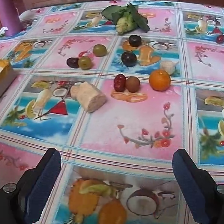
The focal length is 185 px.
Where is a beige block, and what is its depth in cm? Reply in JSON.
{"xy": [90, 97], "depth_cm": 23.6}
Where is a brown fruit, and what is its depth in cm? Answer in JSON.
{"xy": [133, 84], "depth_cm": 26.2}
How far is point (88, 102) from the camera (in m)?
0.236
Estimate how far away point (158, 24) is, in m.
0.428
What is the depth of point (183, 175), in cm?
9.4
